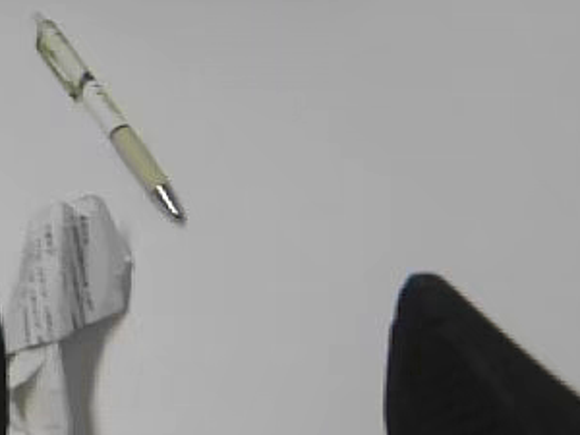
Operator: Which is further into the scene, the spot at pixel (445, 80) or the waste paper at (64, 316)?
Options: the waste paper at (64, 316) | the spot at pixel (445, 80)
Robot: the spot at pixel (445, 80)
Operator: Which is further into the scene, the spot at pixel (277, 426) or the spot at pixel (184, 55)?
Options: the spot at pixel (277, 426) | the spot at pixel (184, 55)
Robot: the spot at pixel (184, 55)
Operator: Which is further into the scene, the spot at pixel (223, 406) or the spot at pixel (138, 188)?
Options: the spot at pixel (223, 406) | the spot at pixel (138, 188)
Robot: the spot at pixel (138, 188)
Operator: how far away is the spot at pixel (524, 323) from the camera in this shot
Options: 10 centimetres | 38 centimetres | 15 centimetres | 24 centimetres
Robot: 38 centimetres
Operator: Along the viewing direction, how far away is the spot at pixel (202, 130)?
Options: 43 centimetres | 145 centimetres | 79 centimetres
Robot: 43 centimetres
Operator: How much is the distance from the spot at pixel (524, 323) to the waste paper at (64, 316)?
Options: 9 centimetres | 4 centimetres | 2 centimetres | 18 centimetres
Robot: 18 centimetres
Operator: I'm wondering how far the spot at pixel (223, 406) is from the spot at pixel (138, 188).
Options: 16 centimetres | 11 centimetres
Robot: 11 centimetres
